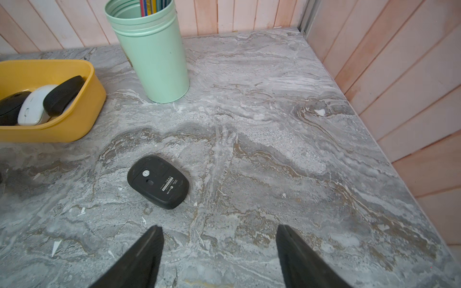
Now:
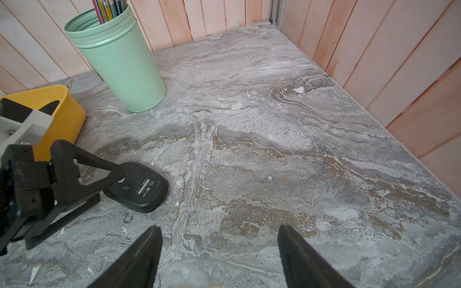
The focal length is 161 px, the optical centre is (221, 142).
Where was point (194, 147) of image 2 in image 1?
[214, 150]
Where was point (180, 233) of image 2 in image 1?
[197, 232]
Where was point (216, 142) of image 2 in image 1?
[236, 150]
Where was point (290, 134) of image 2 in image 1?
[307, 155]
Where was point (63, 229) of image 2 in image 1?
[84, 209]
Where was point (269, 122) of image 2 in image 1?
[288, 140]
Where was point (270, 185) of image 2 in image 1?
[284, 202]
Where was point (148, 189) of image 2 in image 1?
[171, 187]
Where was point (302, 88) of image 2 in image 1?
[323, 110]
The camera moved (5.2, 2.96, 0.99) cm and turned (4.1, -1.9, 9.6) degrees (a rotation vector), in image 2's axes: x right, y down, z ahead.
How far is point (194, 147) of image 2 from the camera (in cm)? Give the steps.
In image 1: (214, 150)
Lens distortion: small
Corrected for the turn = (214, 150) rotated by (-4.1, 1.9, -9.6) degrees = (222, 162)
Disparity in x = 222 − 194 = 28 px
Pixels from centre = 222 − 221 = 1 px
Depth = (focal length × move right − pixels from centre × move ahead) / disparity = (161 × 5.2 − 1 × 0.99) / 28 = (837.2 − 0.99) / 28 = 836.21 / 28 = 29.9 cm
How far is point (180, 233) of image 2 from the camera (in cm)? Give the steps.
In image 1: (197, 232)
Lens distortion: small, but non-square pixels can throw off triangulation
Depth ≈ 22.3 cm
